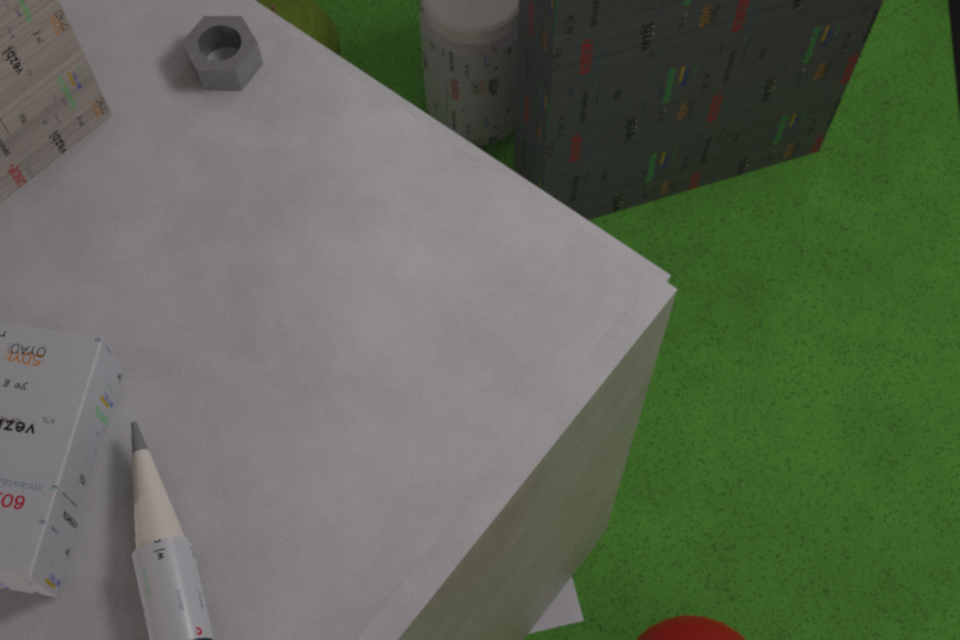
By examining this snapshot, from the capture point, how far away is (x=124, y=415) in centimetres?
45.2

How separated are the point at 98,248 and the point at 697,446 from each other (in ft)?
1.378

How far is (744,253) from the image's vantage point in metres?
0.839

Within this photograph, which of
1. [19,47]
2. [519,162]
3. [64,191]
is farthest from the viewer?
[519,162]

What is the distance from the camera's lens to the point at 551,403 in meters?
0.452

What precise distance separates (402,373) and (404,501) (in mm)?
47

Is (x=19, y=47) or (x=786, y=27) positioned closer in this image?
(x=19, y=47)

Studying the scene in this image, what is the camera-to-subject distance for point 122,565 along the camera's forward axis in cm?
43.0

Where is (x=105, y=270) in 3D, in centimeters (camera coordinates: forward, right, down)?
(47.6, -13.7, -1.8)

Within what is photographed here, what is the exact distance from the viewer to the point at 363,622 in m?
0.421

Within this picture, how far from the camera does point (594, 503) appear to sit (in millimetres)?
638

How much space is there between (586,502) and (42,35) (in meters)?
0.316

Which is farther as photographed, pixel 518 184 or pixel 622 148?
pixel 622 148

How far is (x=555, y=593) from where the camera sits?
2.399ft

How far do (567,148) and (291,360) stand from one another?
340 millimetres

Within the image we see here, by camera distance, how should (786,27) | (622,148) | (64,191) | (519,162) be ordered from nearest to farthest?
(64,191)
(786,27)
(622,148)
(519,162)

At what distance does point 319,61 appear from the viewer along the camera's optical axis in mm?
514

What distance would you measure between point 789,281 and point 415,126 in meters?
0.400

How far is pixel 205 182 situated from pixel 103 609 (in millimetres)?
162

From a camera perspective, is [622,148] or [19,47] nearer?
[19,47]

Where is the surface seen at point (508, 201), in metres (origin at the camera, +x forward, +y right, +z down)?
(0.487, 0.011, -0.044)

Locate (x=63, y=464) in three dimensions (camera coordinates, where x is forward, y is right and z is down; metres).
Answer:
(0.416, -0.133, 0.046)

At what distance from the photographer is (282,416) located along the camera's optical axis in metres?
0.452
